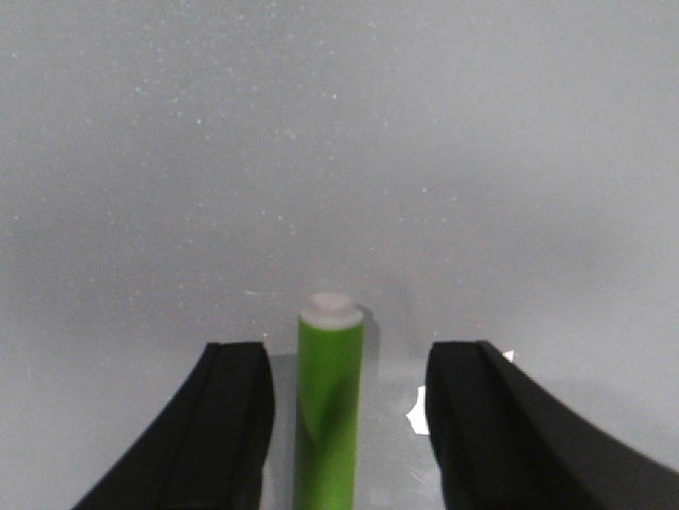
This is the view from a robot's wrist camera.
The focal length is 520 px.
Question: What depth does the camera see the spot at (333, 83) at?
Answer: The spot at (333, 83) sits about 0.125m away.

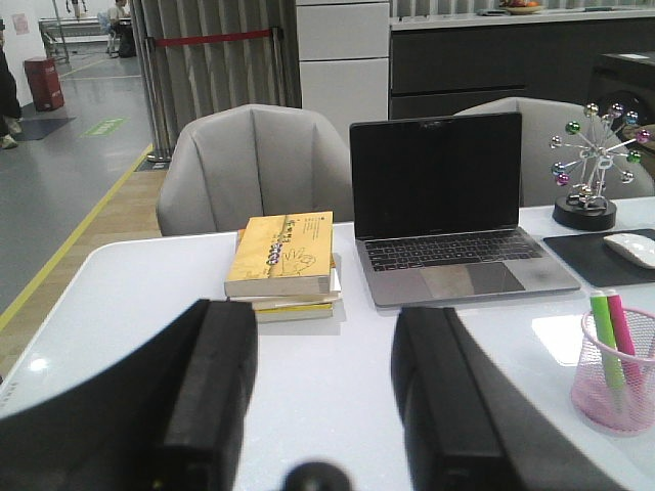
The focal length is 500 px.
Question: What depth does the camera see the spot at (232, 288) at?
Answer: The spot at (232, 288) sits about 0.687m away.

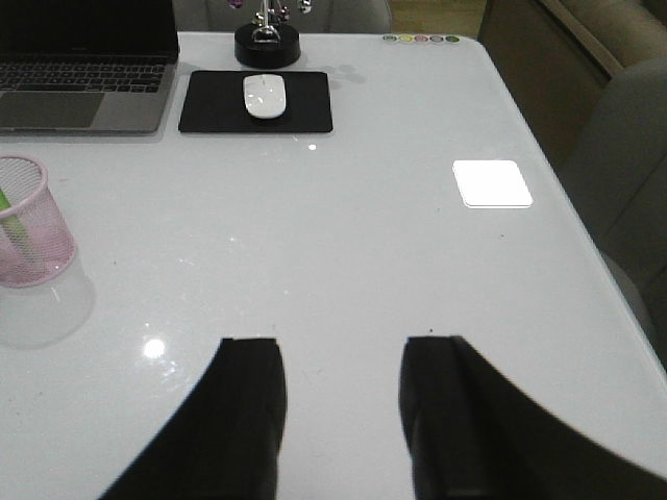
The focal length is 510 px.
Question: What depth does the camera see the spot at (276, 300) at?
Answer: The spot at (276, 300) sits about 0.504m away.

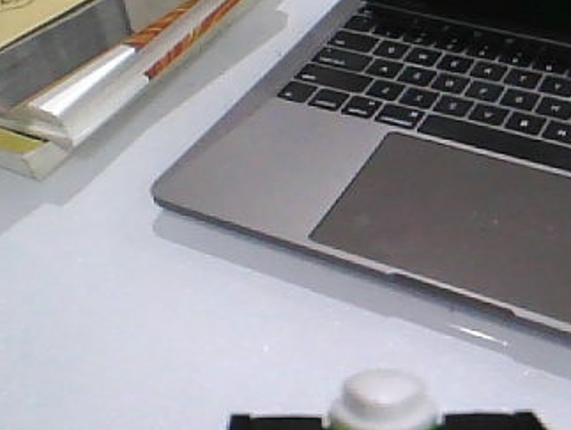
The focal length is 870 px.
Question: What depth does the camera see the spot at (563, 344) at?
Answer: The spot at (563, 344) sits about 0.328m away.

